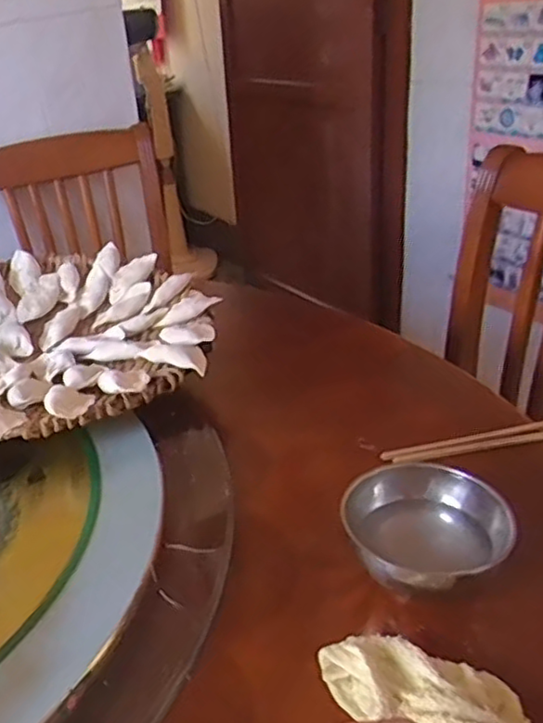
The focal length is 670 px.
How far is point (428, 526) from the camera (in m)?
0.446
